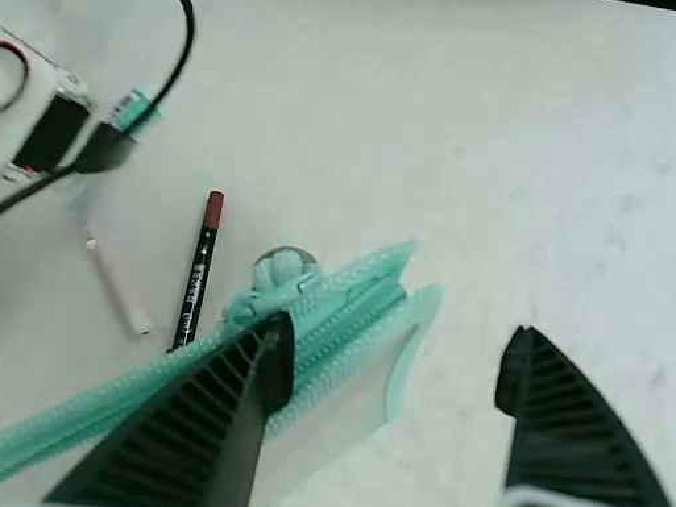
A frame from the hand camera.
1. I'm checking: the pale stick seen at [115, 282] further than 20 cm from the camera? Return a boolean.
True
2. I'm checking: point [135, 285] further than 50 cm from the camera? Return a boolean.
False
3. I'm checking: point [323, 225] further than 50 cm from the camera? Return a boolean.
False
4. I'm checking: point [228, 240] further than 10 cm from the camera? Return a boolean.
True
